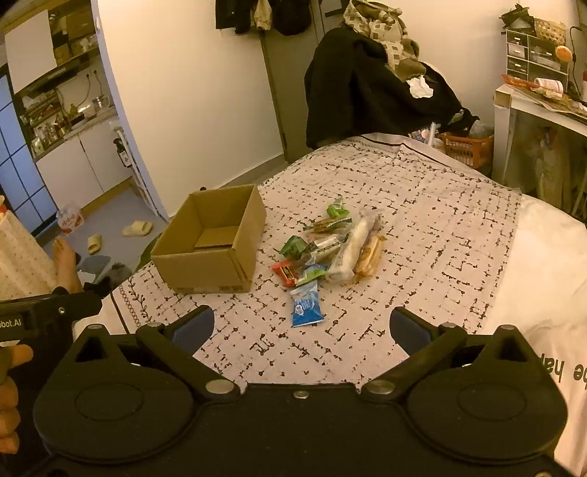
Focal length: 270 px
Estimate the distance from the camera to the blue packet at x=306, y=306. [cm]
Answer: It's 35.7 centimetres away.
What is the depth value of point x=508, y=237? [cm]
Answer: Somewhere near 38.1 centimetres.
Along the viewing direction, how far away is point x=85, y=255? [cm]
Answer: Looks like 140.5 centimetres.
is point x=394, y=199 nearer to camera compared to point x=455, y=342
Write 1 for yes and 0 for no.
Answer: 0
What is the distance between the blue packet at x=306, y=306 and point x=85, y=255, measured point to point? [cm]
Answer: ~178.3 centimetres
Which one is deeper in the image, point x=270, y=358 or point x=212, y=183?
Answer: Point x=212, y=183, it's more distant.
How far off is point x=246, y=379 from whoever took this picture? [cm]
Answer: 30.2 centimetres or so.
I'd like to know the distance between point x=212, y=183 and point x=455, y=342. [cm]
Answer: roughly 161.6 centimetres
